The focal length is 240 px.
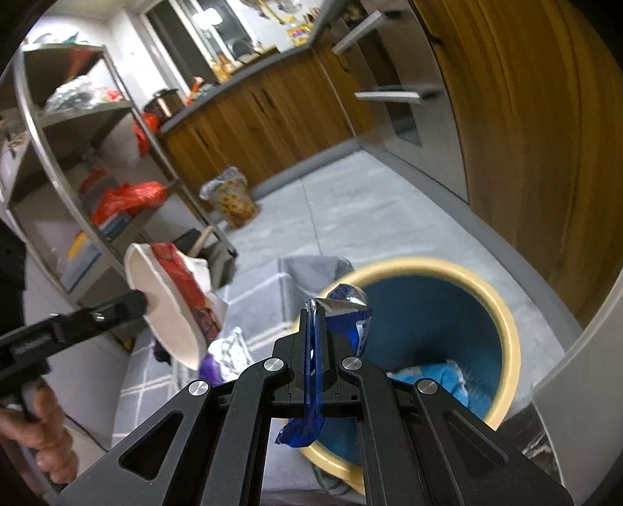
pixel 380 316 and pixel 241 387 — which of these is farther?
pixel 380 316

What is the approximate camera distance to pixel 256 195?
60.15 inches

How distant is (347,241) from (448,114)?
0.520 metres

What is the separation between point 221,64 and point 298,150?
1.112 meters

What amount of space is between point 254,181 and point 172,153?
594 mm

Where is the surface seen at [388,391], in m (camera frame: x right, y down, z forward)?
(0.024, 0.042, 0.063)

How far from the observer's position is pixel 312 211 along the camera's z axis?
1100 mm

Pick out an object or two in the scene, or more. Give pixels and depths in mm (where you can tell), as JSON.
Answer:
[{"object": "steel shelf rack", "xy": [75, 159]}, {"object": "blue wet-wipe pack", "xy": [352, 312], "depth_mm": 135}]

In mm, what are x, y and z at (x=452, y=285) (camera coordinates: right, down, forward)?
(162, 37, 243)

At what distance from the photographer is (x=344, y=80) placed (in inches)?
35.99

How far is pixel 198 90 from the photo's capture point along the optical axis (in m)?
1.550

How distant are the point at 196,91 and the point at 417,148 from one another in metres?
1.910

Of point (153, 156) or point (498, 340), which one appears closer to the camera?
point (498, 340)

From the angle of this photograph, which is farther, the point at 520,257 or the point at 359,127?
the point at 359,127

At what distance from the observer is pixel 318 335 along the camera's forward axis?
0.323 ft

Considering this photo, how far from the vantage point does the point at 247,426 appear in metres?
0.050

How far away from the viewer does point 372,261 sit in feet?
2.276

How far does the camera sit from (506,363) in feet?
0.474
